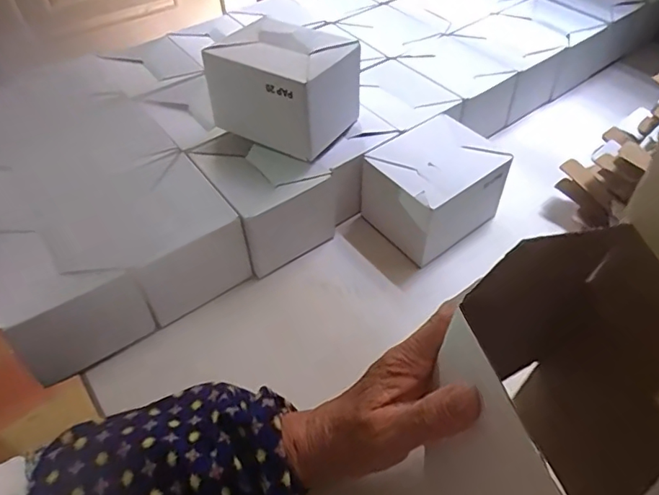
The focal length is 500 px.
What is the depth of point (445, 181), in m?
0.46
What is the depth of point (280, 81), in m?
0.44
